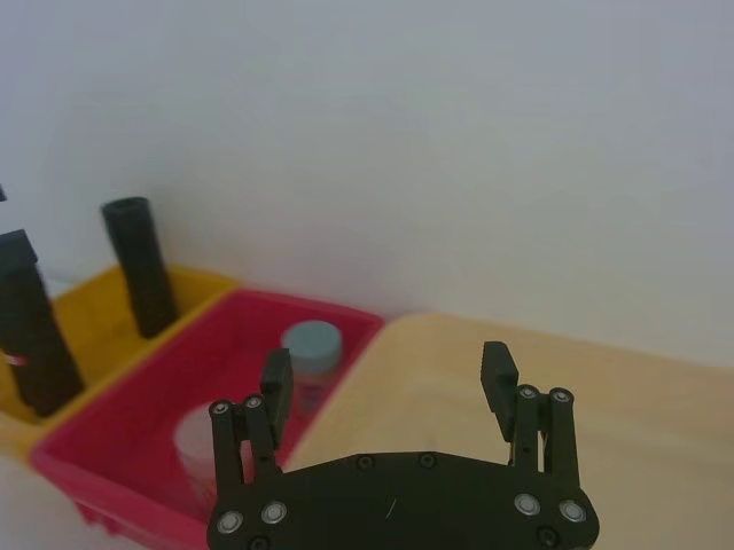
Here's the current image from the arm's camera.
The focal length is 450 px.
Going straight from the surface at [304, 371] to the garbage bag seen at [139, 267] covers 9.6 in.
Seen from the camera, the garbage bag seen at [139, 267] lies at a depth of 19.3 in.
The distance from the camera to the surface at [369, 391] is 15.4 in.
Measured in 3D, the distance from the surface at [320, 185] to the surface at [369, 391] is 7.6 in.
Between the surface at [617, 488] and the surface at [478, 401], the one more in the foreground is the surface at [617, 488].
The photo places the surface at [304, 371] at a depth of 14.8 in.
